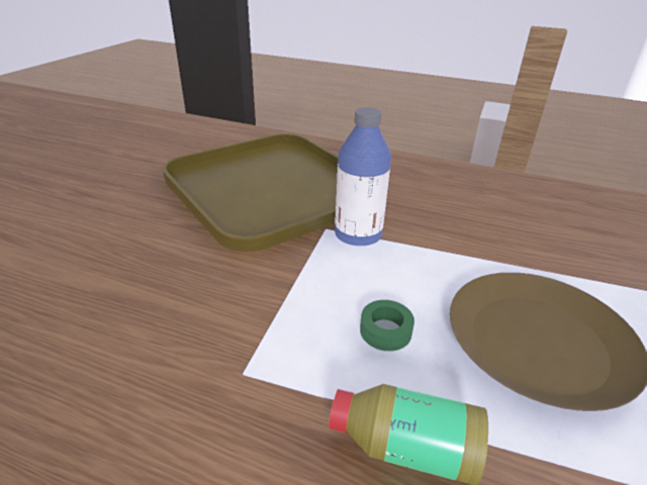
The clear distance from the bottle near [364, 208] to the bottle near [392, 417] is 23.9 cm.
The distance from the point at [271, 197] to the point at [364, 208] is 17.9 cm.
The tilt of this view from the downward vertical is 55 deg.
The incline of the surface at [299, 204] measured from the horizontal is 0 deg.
